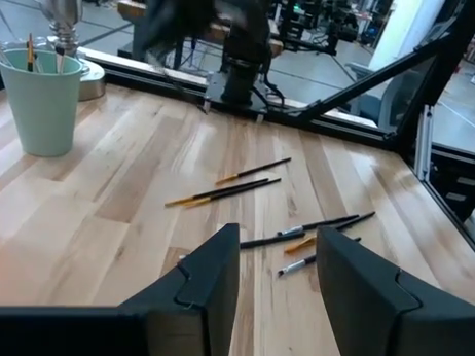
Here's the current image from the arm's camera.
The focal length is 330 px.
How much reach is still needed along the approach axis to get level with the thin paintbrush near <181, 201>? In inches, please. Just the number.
10.8
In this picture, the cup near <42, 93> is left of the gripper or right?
left
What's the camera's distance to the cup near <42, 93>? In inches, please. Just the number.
14.1
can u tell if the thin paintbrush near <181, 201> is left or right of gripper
left
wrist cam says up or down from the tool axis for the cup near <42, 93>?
up
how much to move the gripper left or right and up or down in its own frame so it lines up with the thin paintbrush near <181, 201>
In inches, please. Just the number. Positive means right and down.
[-3.6, 3.7]
